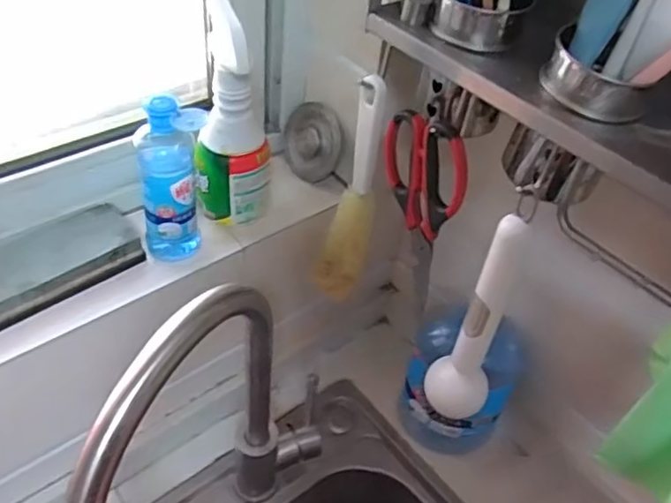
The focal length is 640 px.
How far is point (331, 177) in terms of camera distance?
738 mm

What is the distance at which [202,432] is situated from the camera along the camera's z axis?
77.3cm

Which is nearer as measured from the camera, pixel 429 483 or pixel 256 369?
pixel 256 369

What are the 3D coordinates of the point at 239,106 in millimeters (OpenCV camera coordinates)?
(-85, -130, 571)

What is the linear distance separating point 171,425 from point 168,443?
2.5cm

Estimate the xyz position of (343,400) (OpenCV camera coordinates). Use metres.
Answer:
(0.011, 0.190, 0.817)

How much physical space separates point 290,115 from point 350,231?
16.7 cm

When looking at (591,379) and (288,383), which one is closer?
(591,379)

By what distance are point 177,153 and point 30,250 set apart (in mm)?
162

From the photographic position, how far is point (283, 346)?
0.786 meters

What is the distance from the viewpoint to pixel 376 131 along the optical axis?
0.574 meters

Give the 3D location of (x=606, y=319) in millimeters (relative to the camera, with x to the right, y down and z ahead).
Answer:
(271, 67, 638)

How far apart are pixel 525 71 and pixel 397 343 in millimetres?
497

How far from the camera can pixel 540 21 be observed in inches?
20.82

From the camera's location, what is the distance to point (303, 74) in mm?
691

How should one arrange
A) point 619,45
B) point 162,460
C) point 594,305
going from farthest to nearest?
point 162,460
point 594,305
point 619,45

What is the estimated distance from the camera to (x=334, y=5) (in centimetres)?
70.9

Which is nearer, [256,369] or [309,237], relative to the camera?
[256,369]

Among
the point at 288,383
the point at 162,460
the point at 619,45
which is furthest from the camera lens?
the point at 288,383

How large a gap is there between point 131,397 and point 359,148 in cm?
31.9

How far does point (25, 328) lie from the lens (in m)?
0.560

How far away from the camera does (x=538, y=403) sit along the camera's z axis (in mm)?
773

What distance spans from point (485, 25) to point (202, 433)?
0.556 m
